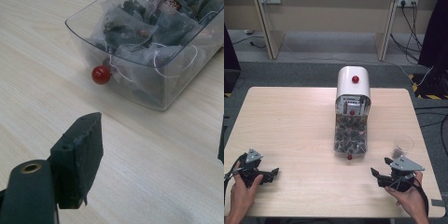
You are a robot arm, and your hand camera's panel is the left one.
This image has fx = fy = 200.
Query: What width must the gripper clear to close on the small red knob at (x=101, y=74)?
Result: 1.7 centimeters
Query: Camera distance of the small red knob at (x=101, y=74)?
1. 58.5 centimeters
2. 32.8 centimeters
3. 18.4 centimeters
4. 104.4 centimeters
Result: 3
